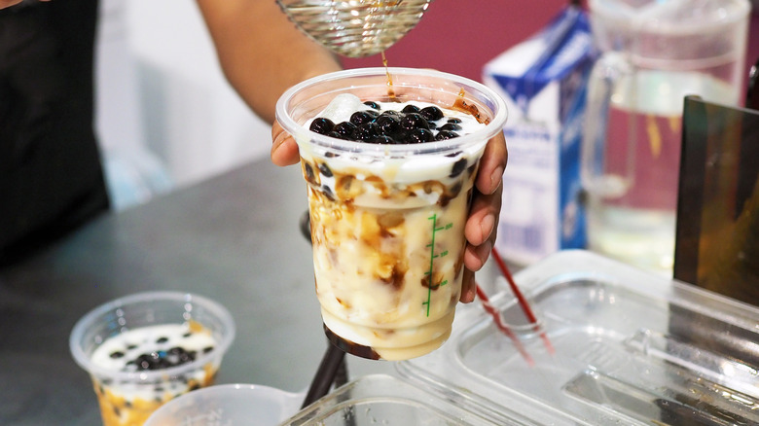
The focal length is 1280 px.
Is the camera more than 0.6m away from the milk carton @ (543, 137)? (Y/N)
Y
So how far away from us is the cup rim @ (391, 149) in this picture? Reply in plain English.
The distance between the lens and the cup rim @ (391, 149) is 0.534m.
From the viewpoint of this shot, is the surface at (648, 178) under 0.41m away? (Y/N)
N
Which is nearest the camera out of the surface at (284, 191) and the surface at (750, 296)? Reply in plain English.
Of the surface at (284, 191) and the surface at (750, 296), the lower depth value goes to the surface at (750, 296).
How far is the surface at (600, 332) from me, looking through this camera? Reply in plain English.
The surface at (600, 332) sits 0.697m from the camera.
